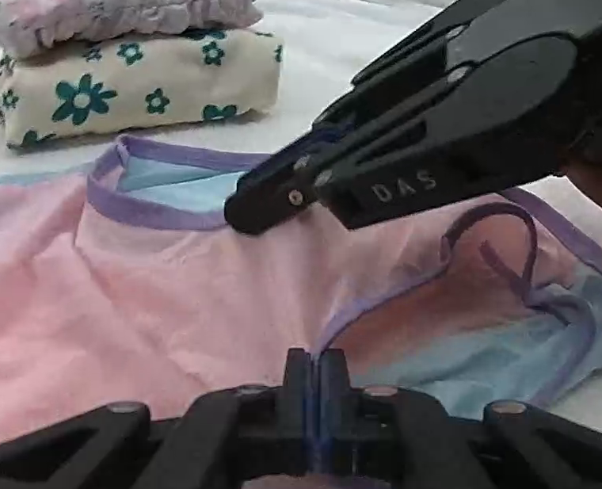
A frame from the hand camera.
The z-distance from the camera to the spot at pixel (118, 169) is 10.8 inches.
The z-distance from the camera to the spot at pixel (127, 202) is 9.6 inches.
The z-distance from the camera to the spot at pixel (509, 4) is 6.8 inches.
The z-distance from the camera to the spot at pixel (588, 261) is 9.7 inches.
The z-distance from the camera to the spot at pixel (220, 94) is 13.4 inches.
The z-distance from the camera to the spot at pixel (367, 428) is 3.9 inches.
